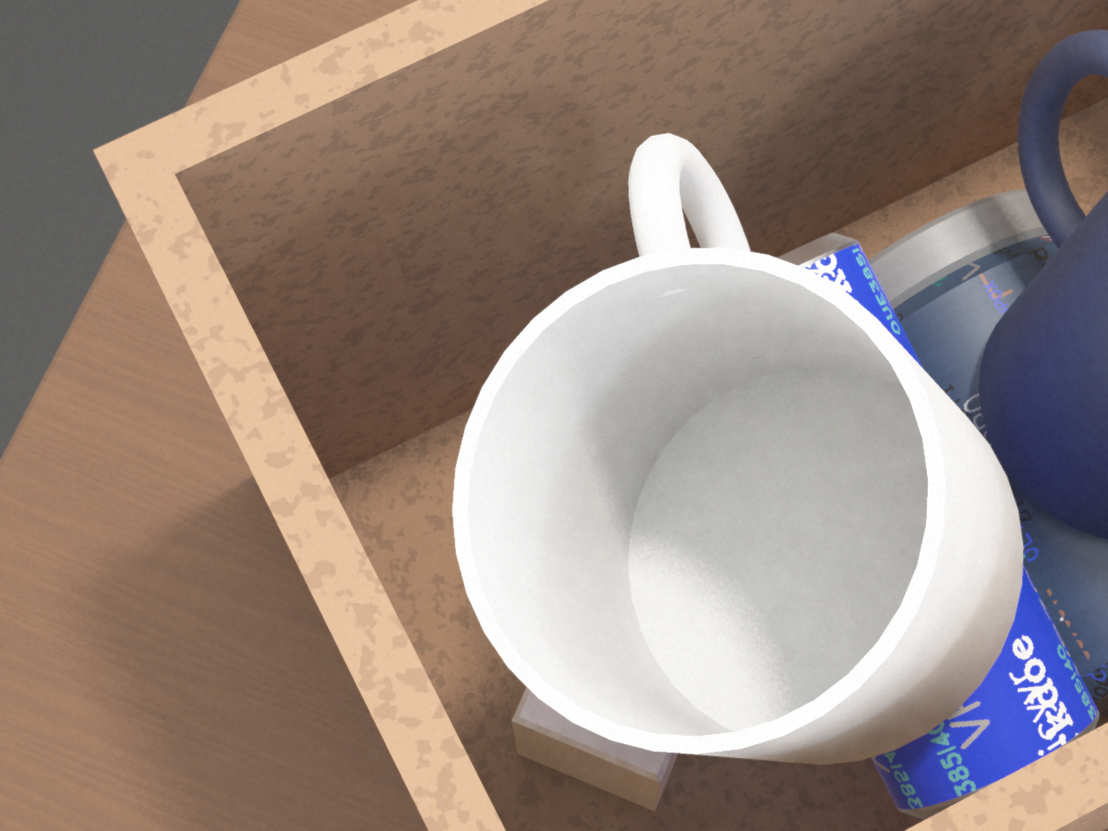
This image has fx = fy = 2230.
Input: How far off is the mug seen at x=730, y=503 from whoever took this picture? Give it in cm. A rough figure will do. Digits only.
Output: 50
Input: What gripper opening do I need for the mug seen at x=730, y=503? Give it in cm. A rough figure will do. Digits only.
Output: 9
